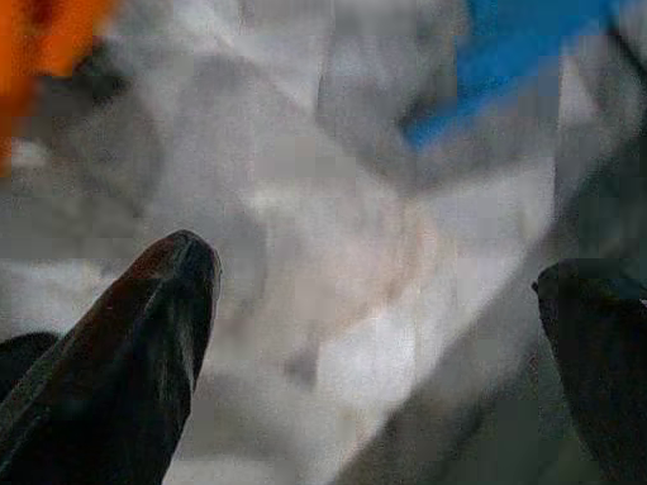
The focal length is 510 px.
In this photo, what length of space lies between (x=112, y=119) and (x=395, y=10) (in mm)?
448

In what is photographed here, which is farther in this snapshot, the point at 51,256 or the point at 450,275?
the point at 450,275

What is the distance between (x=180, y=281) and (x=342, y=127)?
2.188 ft

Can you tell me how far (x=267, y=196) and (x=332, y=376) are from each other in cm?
25.2

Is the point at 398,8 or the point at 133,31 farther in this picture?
the point at 398,8

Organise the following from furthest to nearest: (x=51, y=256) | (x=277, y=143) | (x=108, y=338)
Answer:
(x=277, y=143) → (x=51, y=256) → (x=108, y=338)

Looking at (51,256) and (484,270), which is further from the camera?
(484,270)

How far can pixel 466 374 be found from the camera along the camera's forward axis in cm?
76.0

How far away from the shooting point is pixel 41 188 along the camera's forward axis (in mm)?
572

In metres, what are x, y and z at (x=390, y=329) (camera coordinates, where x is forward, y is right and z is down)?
(0.719, 0.094, 0.124)

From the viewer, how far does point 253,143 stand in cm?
67.1

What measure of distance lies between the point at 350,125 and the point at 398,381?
36.7 centimetres

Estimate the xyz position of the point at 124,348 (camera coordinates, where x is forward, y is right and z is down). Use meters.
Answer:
(0.064, -0.025, 0.013)

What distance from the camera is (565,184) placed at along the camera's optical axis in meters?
0.87

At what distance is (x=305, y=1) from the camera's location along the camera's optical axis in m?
0.72

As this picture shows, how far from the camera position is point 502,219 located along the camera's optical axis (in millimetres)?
816

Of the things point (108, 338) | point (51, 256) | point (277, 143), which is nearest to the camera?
point (108, 338)

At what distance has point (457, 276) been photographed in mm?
773

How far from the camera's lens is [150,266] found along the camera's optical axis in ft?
0.28

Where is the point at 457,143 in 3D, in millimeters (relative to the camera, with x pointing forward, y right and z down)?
(801, 210, -153)

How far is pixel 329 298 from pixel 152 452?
621 mm

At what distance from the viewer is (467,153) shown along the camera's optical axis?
0.81 m

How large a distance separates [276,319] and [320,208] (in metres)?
0.16
